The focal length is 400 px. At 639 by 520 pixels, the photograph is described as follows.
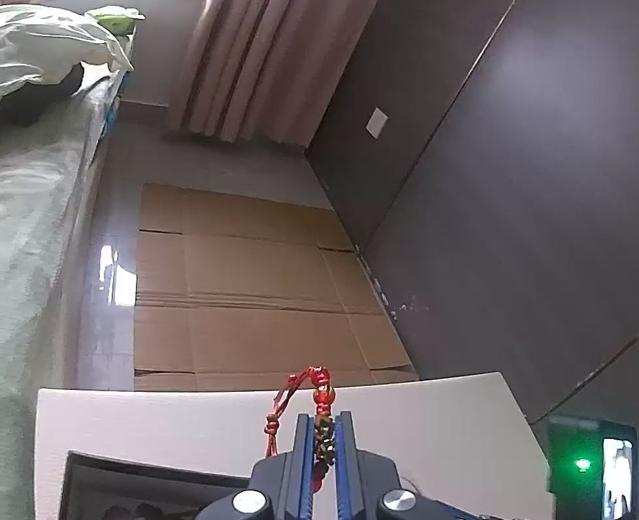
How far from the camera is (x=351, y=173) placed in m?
1.43

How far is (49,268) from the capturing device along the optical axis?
1.081 feet

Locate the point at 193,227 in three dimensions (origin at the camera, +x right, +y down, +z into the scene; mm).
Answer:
(-365, -102, 1132)

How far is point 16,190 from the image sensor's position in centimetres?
35.0

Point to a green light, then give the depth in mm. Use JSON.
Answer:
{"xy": [582, 464], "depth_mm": 137}

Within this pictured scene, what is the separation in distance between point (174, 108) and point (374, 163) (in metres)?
0.78

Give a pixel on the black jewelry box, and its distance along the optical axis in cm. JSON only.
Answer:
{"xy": [127, 493], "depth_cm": 16.6}

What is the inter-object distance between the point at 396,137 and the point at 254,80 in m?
0.58

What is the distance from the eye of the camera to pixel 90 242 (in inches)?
36.62

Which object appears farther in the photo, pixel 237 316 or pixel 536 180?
pixel 237 316

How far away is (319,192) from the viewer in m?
1.58

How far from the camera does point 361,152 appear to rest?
1.39 m

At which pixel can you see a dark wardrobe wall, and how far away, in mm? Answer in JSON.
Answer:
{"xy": [585, 167], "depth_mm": 656}

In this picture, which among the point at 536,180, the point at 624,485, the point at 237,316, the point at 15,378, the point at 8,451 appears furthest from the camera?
the point at 237,316

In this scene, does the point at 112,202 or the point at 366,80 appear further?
the point at 366,80

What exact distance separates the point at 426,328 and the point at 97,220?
3.112ft

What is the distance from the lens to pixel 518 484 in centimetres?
30.2

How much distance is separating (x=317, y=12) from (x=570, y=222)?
1.15 metres

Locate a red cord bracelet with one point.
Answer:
[320, 396]

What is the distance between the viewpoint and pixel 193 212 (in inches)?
46.67

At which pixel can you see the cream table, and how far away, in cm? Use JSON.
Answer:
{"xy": [168, 415], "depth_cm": 24.2}

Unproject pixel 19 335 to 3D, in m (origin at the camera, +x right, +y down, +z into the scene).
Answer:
(-0.235, 0.049, 0.246)
